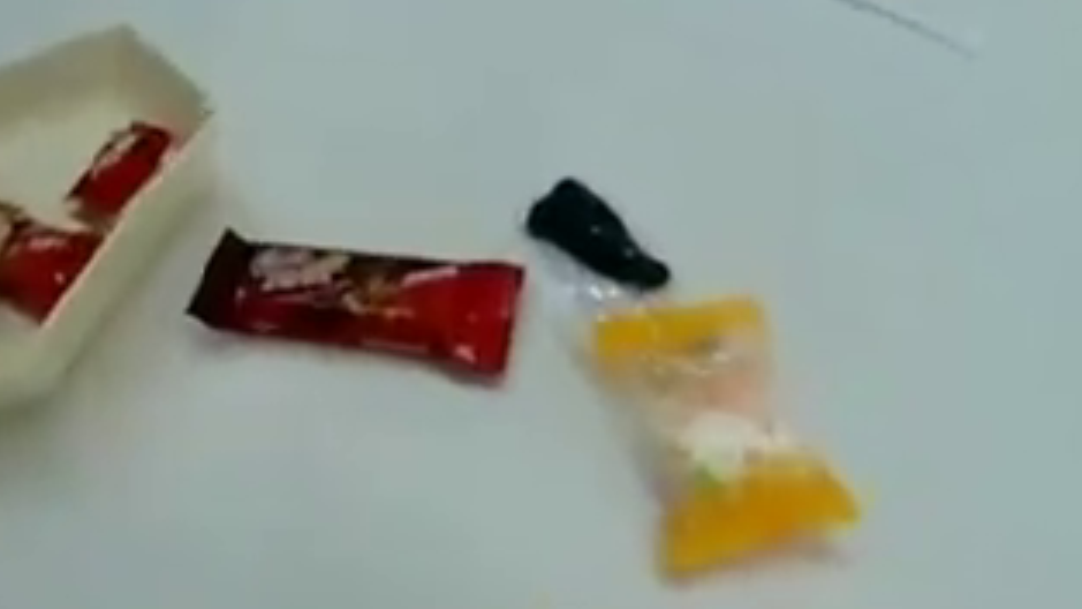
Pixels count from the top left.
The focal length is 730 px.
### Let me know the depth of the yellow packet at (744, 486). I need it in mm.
167 millimetres from the camera.

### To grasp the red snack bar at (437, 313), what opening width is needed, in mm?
Around 29 millimetres, I'd say.

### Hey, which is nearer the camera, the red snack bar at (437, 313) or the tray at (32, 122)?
That would be the red snack bar.

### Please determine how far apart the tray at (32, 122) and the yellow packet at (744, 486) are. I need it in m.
Best guess: 0.333 metres.

